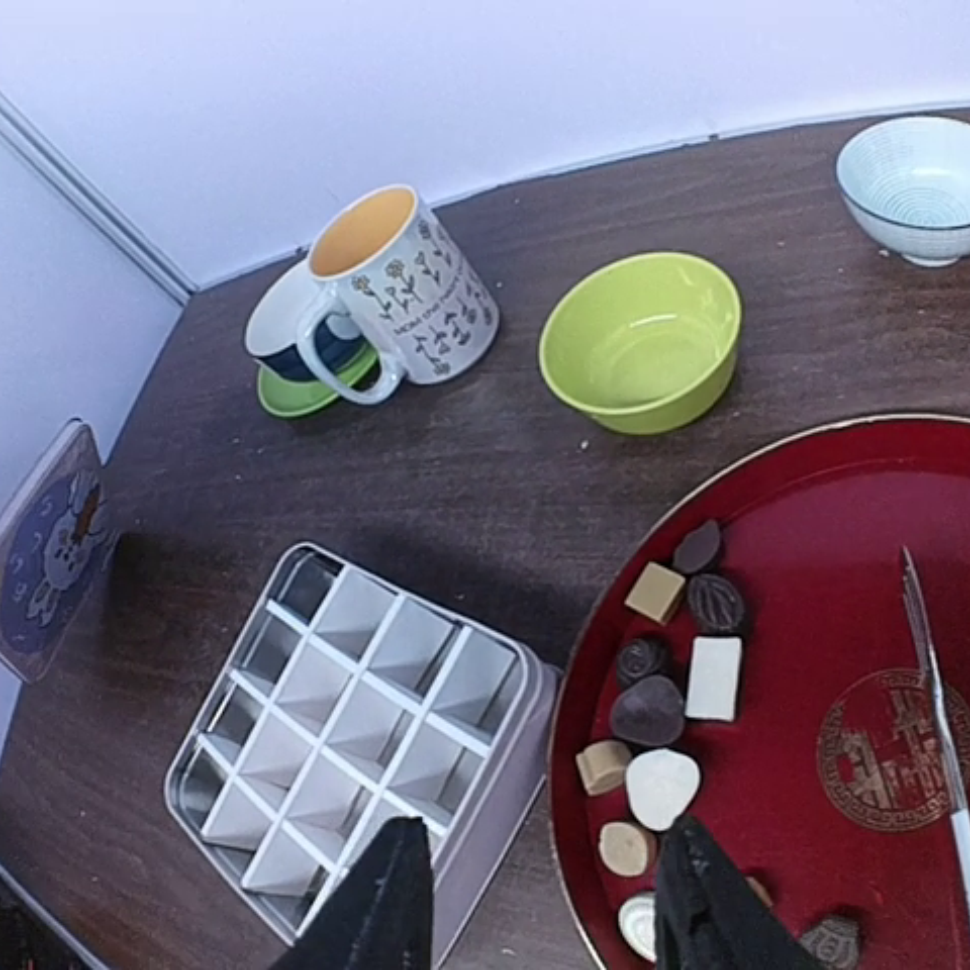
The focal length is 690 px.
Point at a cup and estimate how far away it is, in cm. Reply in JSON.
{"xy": [391, 271], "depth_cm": 39.5}
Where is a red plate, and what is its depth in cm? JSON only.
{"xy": [817, 510], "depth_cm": 31.4}
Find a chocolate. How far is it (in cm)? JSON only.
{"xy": [647, 716], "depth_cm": 28.5}
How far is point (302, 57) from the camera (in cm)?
52.4
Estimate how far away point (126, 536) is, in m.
0.584
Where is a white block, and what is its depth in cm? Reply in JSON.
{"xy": [718, 655], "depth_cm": 28.6}
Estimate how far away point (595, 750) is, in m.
0.281
